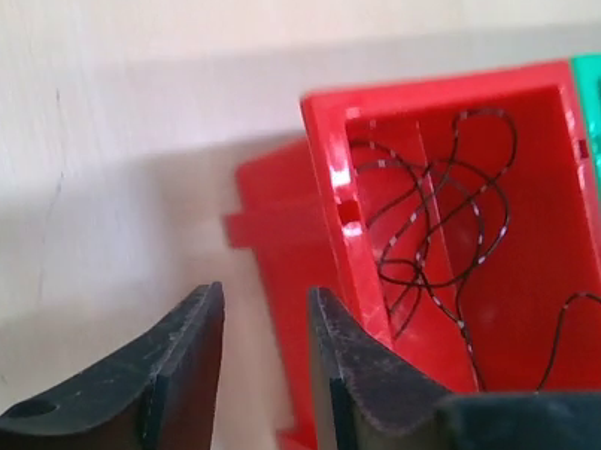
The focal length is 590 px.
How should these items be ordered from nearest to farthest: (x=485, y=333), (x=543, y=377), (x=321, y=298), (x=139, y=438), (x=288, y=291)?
(x=139, y=438) → (x=321, y=298) → (x=288, y=291) → (x=543, y=377) → (x=485, y=333)

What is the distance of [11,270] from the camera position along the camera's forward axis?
0.191 m

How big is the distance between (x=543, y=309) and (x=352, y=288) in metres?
0.123

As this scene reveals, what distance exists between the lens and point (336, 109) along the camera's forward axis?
0.167 meters

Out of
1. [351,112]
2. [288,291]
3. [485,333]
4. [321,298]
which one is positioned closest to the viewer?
[321,298]

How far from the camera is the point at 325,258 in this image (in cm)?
19.5

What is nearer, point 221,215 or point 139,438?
point 139,438

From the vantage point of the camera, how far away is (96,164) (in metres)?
0.208

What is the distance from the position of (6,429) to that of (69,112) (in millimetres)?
183

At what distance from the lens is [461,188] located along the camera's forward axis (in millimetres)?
268

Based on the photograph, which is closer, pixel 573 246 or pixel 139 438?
pixel 139 438

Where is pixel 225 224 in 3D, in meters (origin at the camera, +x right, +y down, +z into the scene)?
(-0.030, 0.000, 0.230)

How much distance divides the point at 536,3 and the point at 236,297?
251 millimetres

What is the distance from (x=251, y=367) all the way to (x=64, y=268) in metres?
0.080

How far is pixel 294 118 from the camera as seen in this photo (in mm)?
251

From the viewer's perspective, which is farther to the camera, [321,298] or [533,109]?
[533,109]

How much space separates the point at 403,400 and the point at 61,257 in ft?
0.512

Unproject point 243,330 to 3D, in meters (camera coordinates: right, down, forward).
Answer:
(-0.022, 0.042, 0.230)

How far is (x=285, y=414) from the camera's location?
235 millimetres

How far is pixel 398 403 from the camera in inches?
2.97

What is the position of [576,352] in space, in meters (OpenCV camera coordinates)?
(0.114, 0.053, 0.243)

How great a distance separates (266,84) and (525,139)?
4.27 inches

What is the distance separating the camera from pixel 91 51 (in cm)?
21.1
